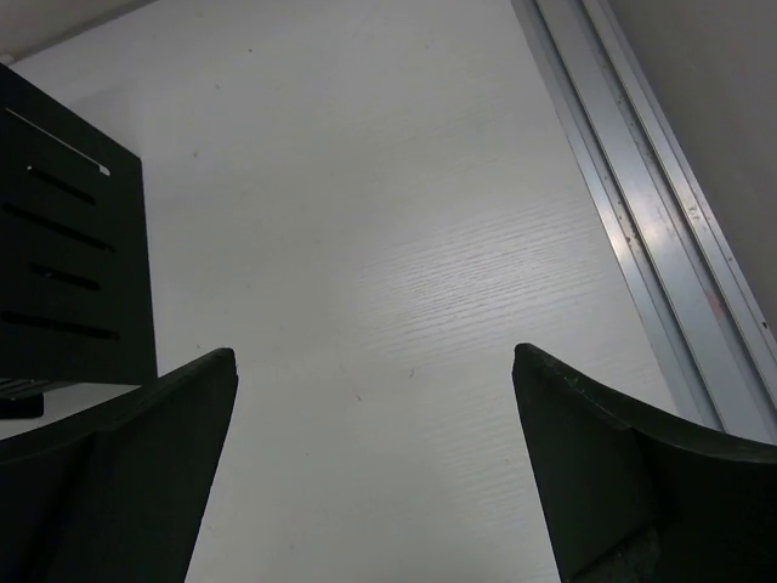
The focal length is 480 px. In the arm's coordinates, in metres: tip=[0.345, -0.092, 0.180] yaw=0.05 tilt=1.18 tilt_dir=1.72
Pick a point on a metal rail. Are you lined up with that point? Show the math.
Metal rail: pixel (663, 231)
Spot straight below the gripper: (442, 397)
Gap right in the picture ≈ 0.142 m
Gap up in the picture ≈ 0.098 m
Picture right, in the arm's axes = (cos(yaw), sin(yaw)) = (cos(0.05), sin(0.05)) = (0.999, 0.050)
Picture up, in the arm's axes = (-sin(yaw), cos(yaw)) = (-0.050, 0.999)
Move = gap right × picture right + gap up × picture up = 0.142 × (0.999, 0.050) + 0.098 × (-0.050, 0.999) = (0.137, 0.105) m
Goal = tip + move = (0.345, -0.092) + (0.137, 0.105) = (0.482, 0.013) m
Length of the move = √(0.137² + 0.105²) = 0.173 m
Lined up (within 0.02 m)? 0.173 ≥ 0.02, so no
